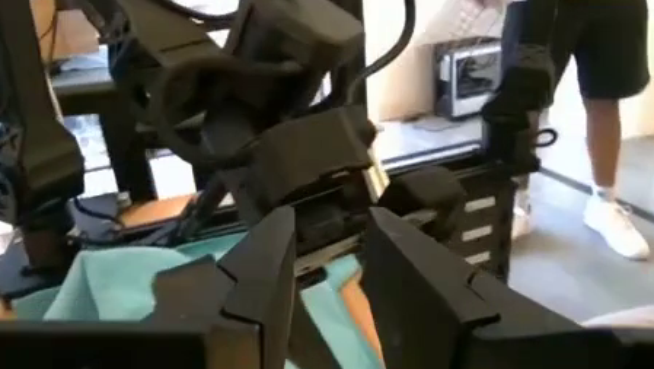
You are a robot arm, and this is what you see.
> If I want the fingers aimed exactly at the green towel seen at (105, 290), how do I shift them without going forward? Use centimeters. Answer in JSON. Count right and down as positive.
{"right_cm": -18.5, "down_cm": 22.3}
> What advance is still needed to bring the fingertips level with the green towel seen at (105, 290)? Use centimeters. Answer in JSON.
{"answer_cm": 27.4}
